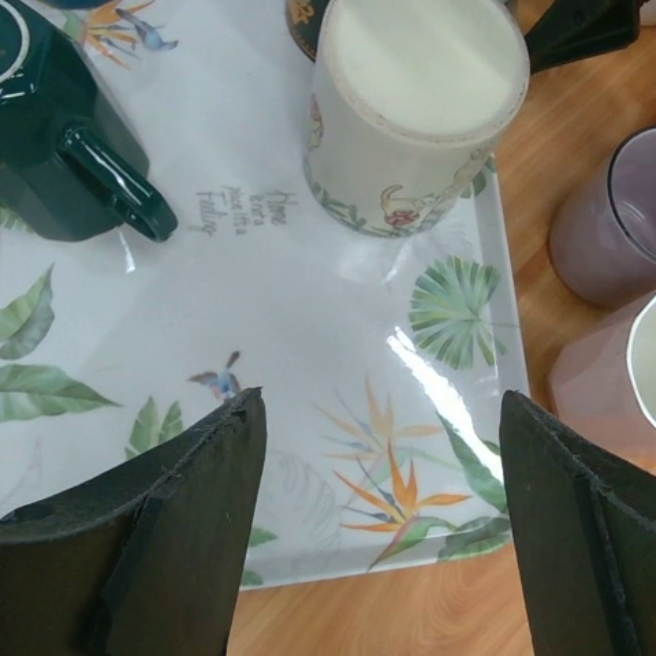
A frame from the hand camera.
Q1. hey, in this photo is the dark green mug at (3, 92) on the left or right side of the handle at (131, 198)?
A1. left

Q2. Image-frame direction for moving the leaf-print tray at (120, 328) into line with the gripper: left or right?
A2. right

Q3. Judging by the image, which way, down or up, should the leaf-print tray at (120, 328) go to reach the dark green mug?
A3. up

Q4. To get to the handle, what vertical direction in the photo does the leaf-print tray at (120, 328) need to move in?
A4. up

